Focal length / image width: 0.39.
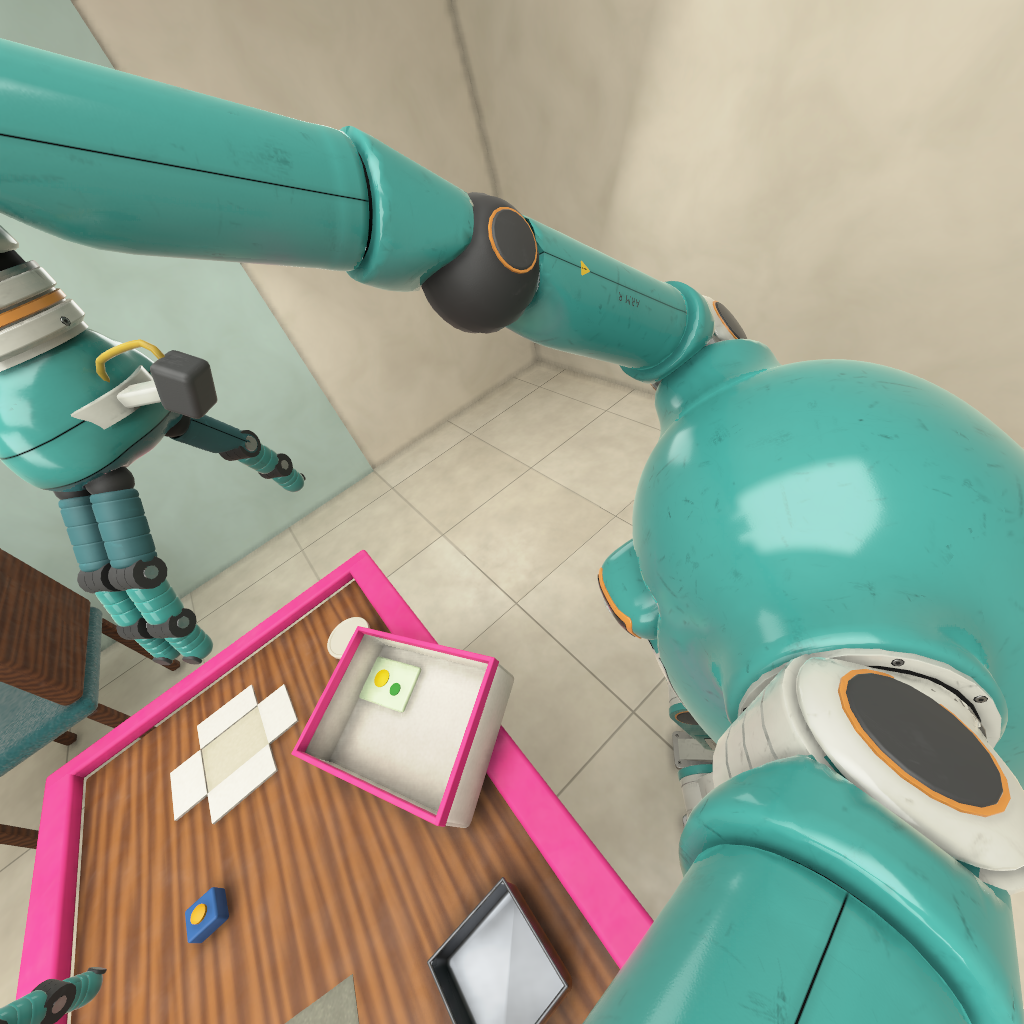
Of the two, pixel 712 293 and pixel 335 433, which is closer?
pixel 712 293

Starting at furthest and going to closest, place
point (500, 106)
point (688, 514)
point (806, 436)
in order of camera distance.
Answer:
point (500, 106) > point (688, 514) > point (806, 436)

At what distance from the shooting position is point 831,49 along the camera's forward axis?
118.9 cm

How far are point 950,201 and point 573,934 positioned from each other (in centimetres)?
190.5

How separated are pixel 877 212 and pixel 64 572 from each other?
3485 millimetres

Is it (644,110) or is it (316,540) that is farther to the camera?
(316,540)

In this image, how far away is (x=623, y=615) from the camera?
1.485 ft

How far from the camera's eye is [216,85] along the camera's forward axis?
1.657 metres

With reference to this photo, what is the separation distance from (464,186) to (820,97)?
1.702 m

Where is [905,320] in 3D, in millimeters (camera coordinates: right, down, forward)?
(1299, -632, 1420)

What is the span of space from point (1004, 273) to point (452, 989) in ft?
6.594

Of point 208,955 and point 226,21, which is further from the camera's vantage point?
point 226,21

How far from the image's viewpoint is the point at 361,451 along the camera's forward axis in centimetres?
265.9

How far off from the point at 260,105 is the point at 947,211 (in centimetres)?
244.9

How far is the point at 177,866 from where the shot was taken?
0.707 meters

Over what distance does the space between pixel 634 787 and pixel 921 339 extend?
1692mm

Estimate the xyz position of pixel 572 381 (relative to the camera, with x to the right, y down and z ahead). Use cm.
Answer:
(40.1, -86.6, 285.4)

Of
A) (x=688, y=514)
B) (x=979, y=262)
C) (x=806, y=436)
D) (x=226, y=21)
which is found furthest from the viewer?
(x=226, y=21)

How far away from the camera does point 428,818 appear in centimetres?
55.6

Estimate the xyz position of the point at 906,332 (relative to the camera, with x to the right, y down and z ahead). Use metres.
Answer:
(1.317, -0.599, 1.437)

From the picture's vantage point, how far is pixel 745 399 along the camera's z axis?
0.352m

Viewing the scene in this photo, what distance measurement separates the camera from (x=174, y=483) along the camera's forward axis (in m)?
2.116

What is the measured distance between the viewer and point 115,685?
204.3 centimetres
